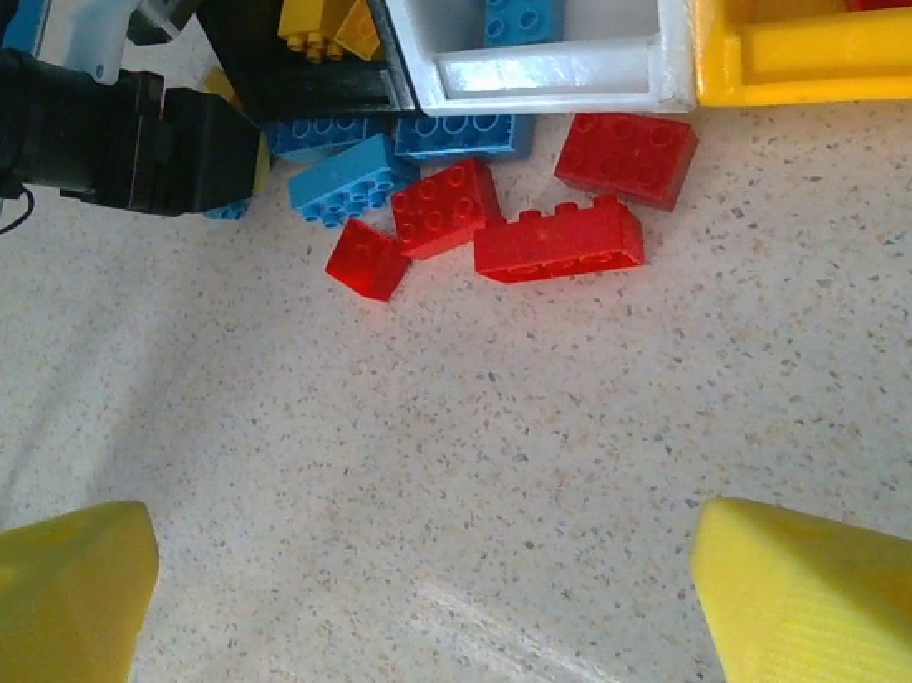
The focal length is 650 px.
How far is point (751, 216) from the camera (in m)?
0.249
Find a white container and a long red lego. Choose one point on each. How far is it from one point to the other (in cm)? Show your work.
White container: pixel (625, 53), depth ≈ 23.9 cm
Long red lego: pixel (596, 239), depth ≈ 25.0 cm
Offset across the image ≈ 6.9 cm
Depth offset = 25.0 − 23.9 = 1.1 cm
Total distance = √(offset across the image² + depth offset²) = √(6.9² + 1.1²) = 7.0 cm
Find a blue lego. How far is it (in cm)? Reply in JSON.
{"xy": [426, 140], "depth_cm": 31.6}
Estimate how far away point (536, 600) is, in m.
0.274
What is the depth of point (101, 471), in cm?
45.5
